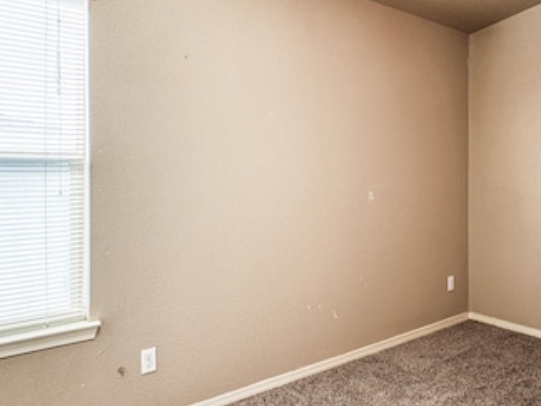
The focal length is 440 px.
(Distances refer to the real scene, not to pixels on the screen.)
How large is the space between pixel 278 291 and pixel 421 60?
6.87 ft

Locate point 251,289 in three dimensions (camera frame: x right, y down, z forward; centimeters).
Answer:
(-9, 48, 256)

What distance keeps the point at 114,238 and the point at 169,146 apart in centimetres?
51

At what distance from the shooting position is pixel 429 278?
3.48 meters

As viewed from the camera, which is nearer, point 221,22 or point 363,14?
point 221,22

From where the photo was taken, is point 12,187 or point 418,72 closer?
point 12,187

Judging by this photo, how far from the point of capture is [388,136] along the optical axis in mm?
3149

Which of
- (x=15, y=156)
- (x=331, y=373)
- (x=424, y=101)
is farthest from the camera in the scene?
(x=424, y=101)

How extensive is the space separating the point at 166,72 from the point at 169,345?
4.44ft

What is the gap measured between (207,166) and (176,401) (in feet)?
3.95

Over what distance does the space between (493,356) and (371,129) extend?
176 centimetres

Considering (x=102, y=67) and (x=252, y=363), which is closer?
(x=102, y=67)

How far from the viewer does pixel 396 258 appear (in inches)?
128

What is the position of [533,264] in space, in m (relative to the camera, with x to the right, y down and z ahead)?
(2.05, 0.47, 3.30)

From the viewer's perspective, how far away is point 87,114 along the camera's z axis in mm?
2039

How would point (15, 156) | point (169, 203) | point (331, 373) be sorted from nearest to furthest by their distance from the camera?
1. point (15, 156)
2. point (169, 203)
3. point (331, 373)

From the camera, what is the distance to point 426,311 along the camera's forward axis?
3.48 metres

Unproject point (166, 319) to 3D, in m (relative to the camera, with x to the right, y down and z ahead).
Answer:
(-0.50, 0.57, 2.29)

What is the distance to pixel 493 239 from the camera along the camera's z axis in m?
3.57

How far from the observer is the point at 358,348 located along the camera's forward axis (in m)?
3.06

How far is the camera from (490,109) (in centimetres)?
352

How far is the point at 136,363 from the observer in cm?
222

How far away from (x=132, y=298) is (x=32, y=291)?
41cm
